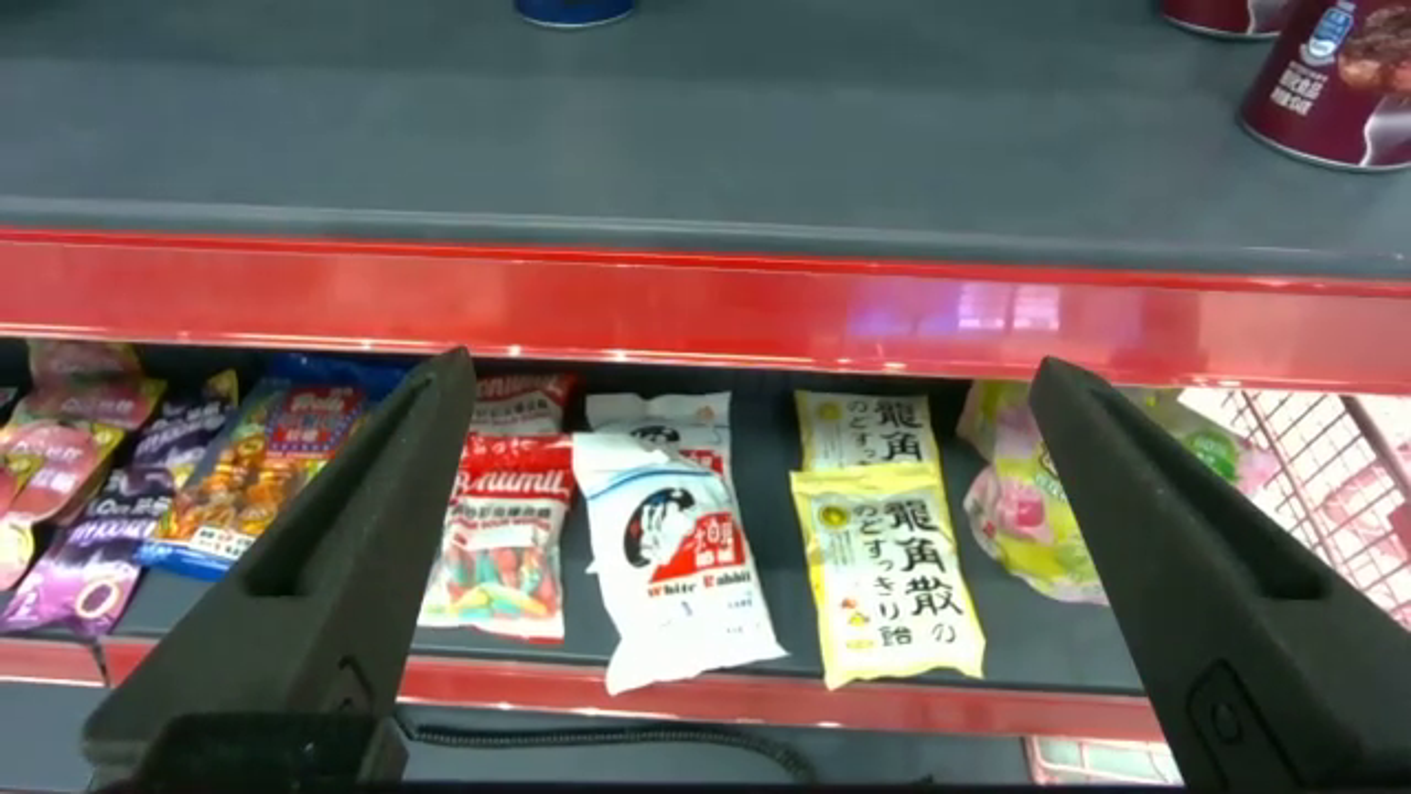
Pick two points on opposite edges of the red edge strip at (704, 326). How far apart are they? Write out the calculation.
Physical size: about 3.8 cm
Edge pixels: (703, 365), (707, 257)
Size in pixels = sqrt((707 - 703)^2 + (365 - 257)^2) = 108 px
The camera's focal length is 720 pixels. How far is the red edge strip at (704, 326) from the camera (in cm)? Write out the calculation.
Distance = focal length * physical size / size in pixels = 720 * 3.8 / 108 = 25.3 cm
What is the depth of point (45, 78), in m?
0.321
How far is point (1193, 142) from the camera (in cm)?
28.3
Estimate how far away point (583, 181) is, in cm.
26.1
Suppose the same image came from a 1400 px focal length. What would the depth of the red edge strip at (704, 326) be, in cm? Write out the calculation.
Distance = focal length * physical size / size in pixels = 1400 * 3.8 / 108 = 49.3 cm
